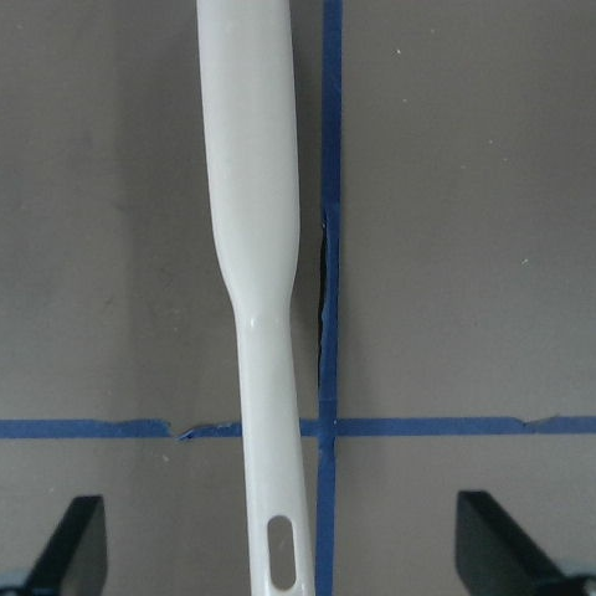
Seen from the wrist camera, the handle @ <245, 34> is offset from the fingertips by 0.008 m to the left.
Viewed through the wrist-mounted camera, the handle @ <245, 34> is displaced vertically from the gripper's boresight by 0.166 m up.
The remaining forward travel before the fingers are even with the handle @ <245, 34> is 0.109 m.
